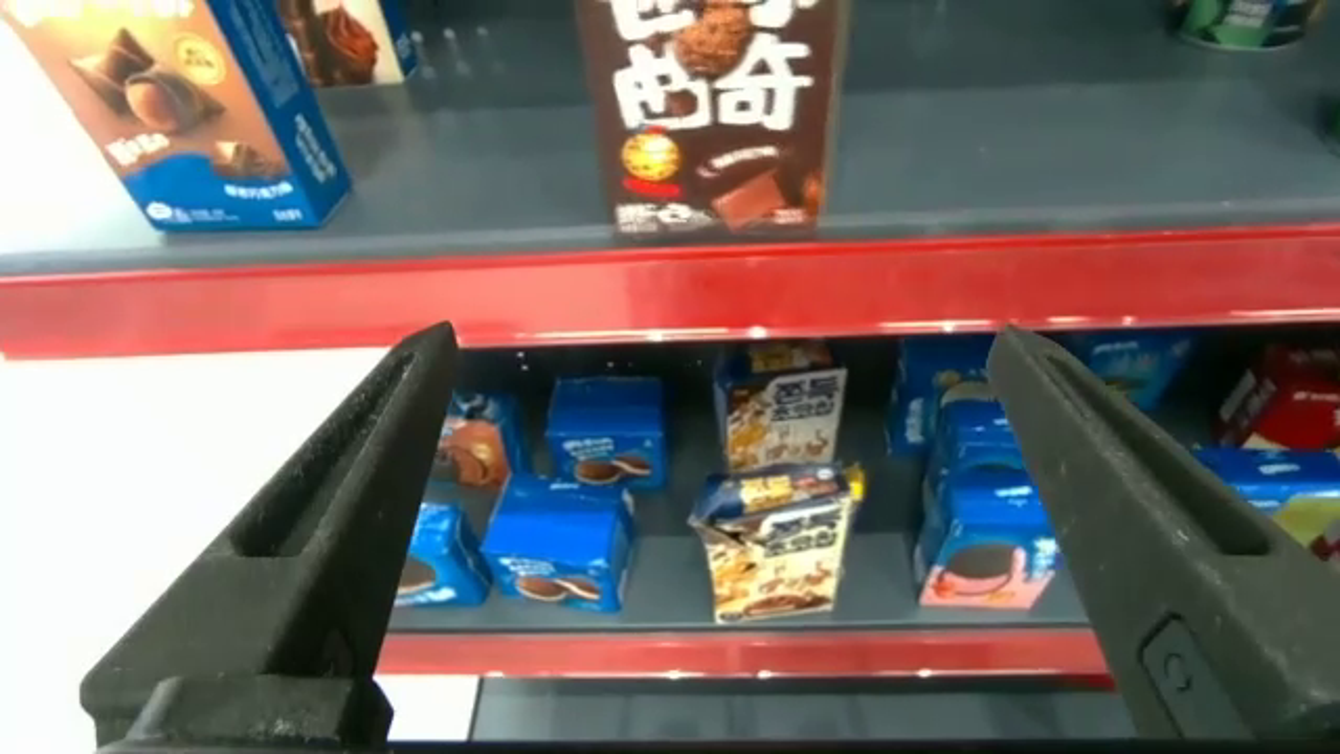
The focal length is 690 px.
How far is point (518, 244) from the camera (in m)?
0.293
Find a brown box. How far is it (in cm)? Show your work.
Position in the image: (715, 72)
Opposite edges: (597, 119), (834, 119)
Size in the image = 834 - 597 = 237 px
Real size ~ 8.8 cm
Depth = focal length * real size / size in the image = 690 * 8.8 / 237 = 25.6 cm
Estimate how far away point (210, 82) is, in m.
0.266
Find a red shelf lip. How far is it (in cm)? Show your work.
Position in the image: (1221, 275)
Opposite edges: (668, 249), (671, 341)
Size in the image = sqrt((671 - 668)**2 + (341 - 249)**2) = 92 px
Real size ~ 4.0 cm
Depth = focal length * real size / size in the image = 690 * 4.0 / 92 = 30.0 cm
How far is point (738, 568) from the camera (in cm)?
51.1
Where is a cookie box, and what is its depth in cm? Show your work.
Position in the image: (608, 415)
Opposite edges: (547, 432), (662, 432)
Size in the image = 662 - 547 = 115 px
Real size ~ 10.2 cm
Depth = focal length * real size / size in the image = 690 * 10.2 / 115 = 61.2 cm
